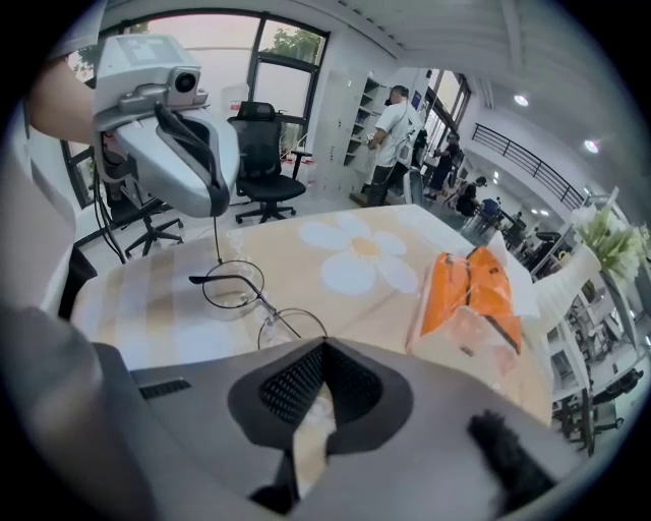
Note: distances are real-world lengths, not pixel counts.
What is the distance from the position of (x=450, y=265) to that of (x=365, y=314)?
127mm

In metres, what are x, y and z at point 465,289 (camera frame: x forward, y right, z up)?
(0.108, 0.122, -0.026)

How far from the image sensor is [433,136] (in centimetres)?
274.9

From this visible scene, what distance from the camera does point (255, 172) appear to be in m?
1.234

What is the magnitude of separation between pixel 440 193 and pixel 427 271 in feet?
12.790

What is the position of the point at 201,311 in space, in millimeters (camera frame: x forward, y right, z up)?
(104, -108, -44)

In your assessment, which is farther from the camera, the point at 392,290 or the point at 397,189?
the point at 397,189

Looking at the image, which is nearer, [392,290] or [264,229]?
[392,290]

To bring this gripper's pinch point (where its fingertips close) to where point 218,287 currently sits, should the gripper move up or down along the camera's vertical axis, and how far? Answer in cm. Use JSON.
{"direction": "up", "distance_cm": 2.7}

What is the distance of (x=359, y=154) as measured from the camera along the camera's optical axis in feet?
6.475

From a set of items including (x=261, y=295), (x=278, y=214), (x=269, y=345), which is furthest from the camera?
(x=278, y=214)

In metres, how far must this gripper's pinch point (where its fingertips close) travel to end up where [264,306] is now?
0.053

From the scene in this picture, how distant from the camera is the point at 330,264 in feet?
0.586

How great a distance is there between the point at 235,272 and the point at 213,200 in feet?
0.288

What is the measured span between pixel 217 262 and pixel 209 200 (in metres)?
0.097

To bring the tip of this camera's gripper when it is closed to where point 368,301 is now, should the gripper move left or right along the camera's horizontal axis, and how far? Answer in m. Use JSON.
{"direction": "right", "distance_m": 0.048}

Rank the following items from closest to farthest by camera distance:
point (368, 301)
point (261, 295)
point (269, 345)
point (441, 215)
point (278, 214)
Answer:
point (269, 345) → point (261, 295) → point (368, 301) → point (278, 214) → point (441, 215)

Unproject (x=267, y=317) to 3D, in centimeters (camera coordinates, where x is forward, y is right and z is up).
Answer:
(11.8, -5.1, -4.8)

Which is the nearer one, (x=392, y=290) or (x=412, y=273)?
(x=392, y=290)

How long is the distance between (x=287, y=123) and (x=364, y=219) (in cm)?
251.0

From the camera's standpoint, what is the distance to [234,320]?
0.109 m

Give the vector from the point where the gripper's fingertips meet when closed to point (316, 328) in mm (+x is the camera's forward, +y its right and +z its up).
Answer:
(15, -3, -4)

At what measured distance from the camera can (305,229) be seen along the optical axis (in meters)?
0.220

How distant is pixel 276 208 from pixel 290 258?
1.463m

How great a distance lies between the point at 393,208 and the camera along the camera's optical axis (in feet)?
1.246

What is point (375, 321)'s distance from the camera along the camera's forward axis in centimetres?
13.6

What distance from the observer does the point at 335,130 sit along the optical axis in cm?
155.5
